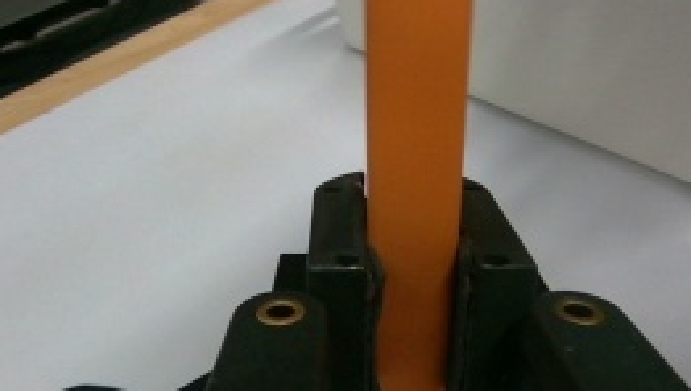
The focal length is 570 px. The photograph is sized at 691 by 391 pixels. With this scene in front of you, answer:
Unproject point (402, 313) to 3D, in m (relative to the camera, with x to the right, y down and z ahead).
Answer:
(0.009, 0.018, 0.088)

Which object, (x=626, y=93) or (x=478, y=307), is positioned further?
(x=626, y=93)

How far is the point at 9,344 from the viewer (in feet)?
0.791

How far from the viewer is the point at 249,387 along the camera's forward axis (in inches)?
2.35

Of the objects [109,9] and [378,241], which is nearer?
[378,241]

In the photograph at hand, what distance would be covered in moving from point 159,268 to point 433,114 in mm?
214

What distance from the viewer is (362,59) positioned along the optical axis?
38.0 centimetres

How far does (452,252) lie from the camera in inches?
3.31

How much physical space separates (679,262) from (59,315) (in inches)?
10.37

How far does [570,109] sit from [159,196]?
213mm

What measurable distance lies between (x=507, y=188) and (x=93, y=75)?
0.343 m

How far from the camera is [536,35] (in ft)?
0.875

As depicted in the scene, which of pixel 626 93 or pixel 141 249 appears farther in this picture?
pixel 141 249

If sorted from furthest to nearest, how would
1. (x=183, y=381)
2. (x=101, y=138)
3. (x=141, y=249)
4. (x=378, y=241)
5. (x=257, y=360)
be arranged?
1. (x=101, y=138)
2. (x=141, y=249)
3. (x=183, y=381)
4. (x=378, y=241)
5. (x=257, y=360)

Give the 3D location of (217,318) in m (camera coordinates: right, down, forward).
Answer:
(-0.054, 0.052, 0.239)

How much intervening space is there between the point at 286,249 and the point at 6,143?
0.719 feet

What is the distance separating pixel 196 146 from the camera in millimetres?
331

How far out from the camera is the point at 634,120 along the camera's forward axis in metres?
0.255

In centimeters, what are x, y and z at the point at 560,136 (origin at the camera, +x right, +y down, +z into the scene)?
(11.1, -3.1, 29.6)

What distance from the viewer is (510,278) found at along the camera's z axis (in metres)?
0.077

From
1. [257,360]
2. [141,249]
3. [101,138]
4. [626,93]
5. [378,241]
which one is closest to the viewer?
[257,360]

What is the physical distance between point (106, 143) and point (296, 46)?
14.5cm

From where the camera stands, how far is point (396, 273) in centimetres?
8.6
